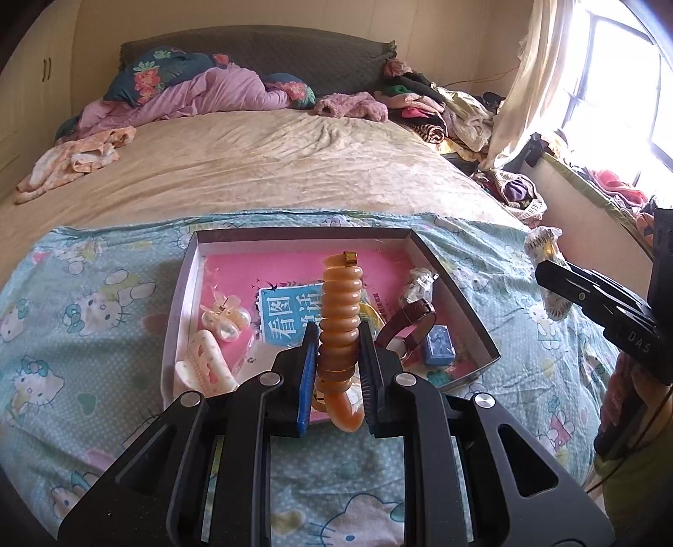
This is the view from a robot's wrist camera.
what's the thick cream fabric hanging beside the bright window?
it's a curtain.
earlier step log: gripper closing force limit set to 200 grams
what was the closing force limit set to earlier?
it was set to 200 grams.
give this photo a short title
gripper over a tray of trinkets on a bed
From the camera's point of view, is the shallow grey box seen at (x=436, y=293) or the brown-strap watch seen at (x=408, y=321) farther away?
The shallow grey box.
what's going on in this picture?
a black gripper holds a shiny amber-coloured ridged item above a pink-bottomed tray of small things on a bed, while a second gripper is held at the right with something in a clear wrapper.
